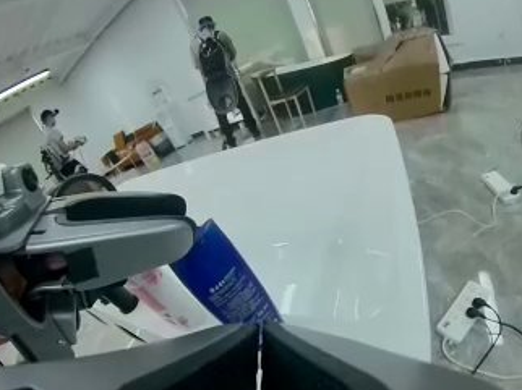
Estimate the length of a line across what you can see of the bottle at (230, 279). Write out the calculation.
True size ≈ 4.8 cm
Endpoints: (201, 303), (248, 266)
Size in pixels = √((248 - 201)² + (303 - 266)²) = 60 px
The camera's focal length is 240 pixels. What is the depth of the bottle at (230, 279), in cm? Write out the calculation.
Distance from the camera = focal length × true size / size in pixels = 240 × 4.8 / 60 = 19.2 cm
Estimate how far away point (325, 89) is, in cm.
265.2
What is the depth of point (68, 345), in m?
0.135
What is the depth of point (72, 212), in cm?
15.5
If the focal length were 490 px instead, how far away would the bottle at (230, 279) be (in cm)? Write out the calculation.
Distance from the camera = focal length × true size / size in pixels = 490 × 4.8 / 60 = 39.2 cm
